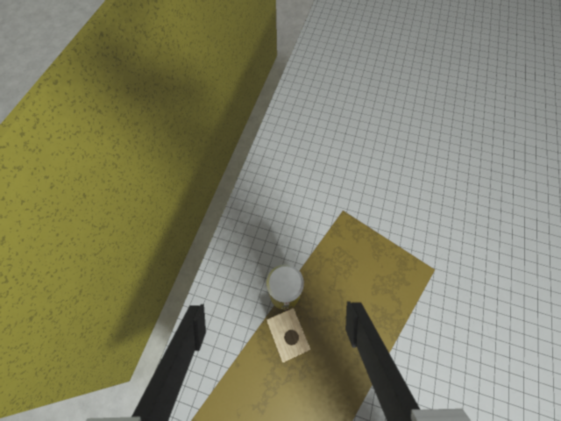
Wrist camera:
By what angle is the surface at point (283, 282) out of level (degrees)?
Approx. 0 deg

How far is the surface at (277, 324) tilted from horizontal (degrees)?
Approx. 0 deg

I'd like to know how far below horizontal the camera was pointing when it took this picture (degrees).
Approx. 67 deg

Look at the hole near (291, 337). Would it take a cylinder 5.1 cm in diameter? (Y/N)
N

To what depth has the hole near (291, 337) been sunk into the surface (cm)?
Approx. 3.0 cm

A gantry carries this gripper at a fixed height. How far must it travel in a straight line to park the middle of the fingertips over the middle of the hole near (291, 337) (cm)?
Approx. 2.0 cm

